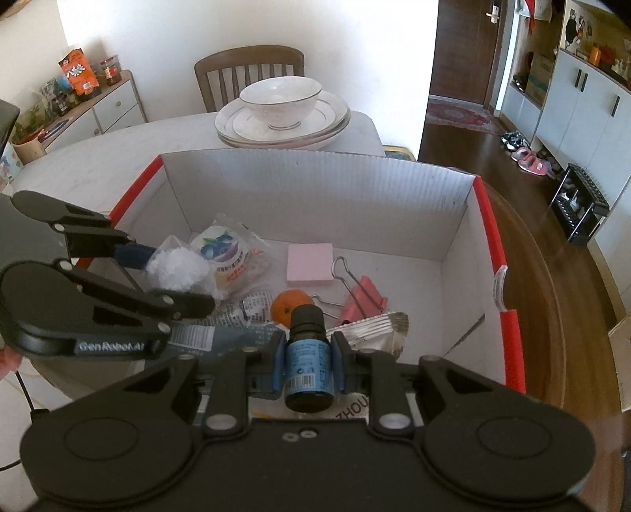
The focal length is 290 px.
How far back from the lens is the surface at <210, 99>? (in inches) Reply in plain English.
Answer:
In camera coordinates, the surface at <210, 99> has a depth of 40.6 inches.
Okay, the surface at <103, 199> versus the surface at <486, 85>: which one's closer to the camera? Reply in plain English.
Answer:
Out of the surface at <103, 199> and the surface at <486, 85>, closest to the camera is the surface at <103, 199>.
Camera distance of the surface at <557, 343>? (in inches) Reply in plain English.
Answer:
The camera is separated from the surface at <557, 343> by 7.1 inches.
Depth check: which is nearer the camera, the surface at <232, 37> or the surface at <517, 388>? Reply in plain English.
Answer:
Of the two, the surface at <232, 37> and the surface at <517, 388>, the one nearest the camera is the surface at <517, 388>.
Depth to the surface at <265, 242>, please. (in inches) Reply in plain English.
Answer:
In camera coordinates, the surface at <265, 242> has a depth of 11.8 inches.
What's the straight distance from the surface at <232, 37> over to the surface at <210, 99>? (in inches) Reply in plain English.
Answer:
The real-world distance between the surface at <232, 37> and the surface at <210, 99> is approximately 11.3 inches.
